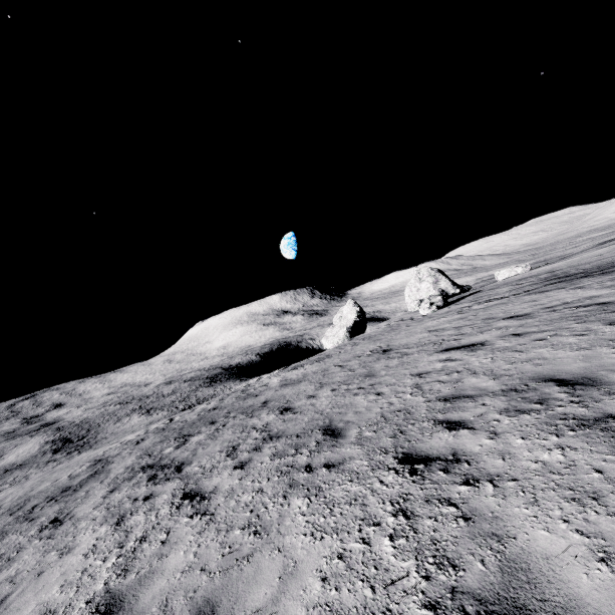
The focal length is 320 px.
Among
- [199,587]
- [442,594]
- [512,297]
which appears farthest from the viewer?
[512,297]

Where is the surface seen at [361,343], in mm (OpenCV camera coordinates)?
(3312, 2274, 19570)

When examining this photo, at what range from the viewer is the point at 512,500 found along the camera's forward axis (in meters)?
3.12

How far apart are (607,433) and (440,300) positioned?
2181cm

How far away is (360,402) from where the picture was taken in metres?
7.72

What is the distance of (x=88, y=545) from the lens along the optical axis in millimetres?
5438

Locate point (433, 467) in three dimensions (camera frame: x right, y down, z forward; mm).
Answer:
(1607, 2041, 4058)

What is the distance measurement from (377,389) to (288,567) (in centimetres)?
535

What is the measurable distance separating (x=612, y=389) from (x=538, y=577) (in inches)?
128

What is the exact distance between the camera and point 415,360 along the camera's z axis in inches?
391

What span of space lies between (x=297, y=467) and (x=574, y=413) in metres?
4.04

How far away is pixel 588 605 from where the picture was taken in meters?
2.08

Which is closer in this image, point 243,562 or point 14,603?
point 243,562

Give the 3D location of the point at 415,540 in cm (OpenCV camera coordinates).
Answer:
(104, 225, 307)

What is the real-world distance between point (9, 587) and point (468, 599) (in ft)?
22.4

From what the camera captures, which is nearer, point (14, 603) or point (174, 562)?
point (174, 562)

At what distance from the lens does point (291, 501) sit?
4455 mm

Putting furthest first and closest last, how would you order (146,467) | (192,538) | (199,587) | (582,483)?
(146,467)
(192,538)
(199,587)
(582,483)

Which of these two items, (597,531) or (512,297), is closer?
(597,531)

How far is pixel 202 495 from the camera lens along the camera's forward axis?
5.66 m

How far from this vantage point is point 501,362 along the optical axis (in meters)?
6.88

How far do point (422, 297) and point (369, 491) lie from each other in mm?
40564

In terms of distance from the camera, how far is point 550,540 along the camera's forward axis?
260 centimetres
